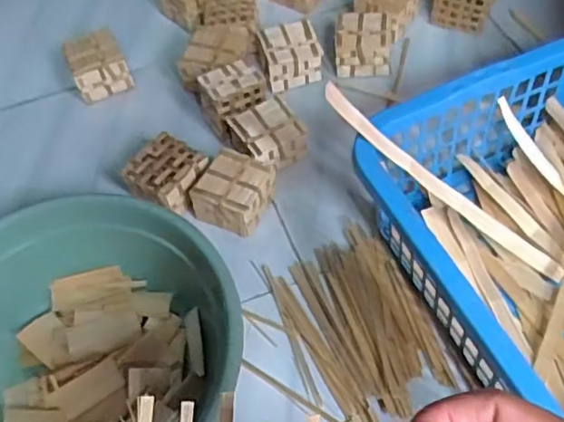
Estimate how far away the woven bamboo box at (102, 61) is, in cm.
80.0
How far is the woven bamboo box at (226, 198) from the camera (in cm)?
67.9
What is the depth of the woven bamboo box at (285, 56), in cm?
78.7
